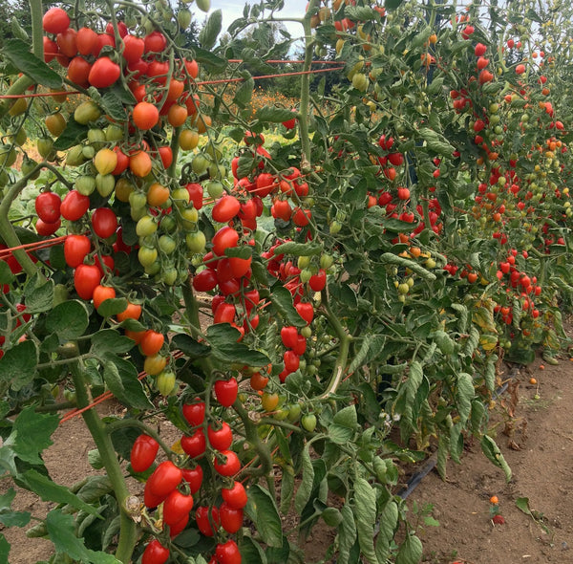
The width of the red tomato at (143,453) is 2.7 centimetres.
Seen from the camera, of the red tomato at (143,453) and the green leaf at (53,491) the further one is the red tomato.
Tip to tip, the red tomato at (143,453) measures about 4.1 centimetres.
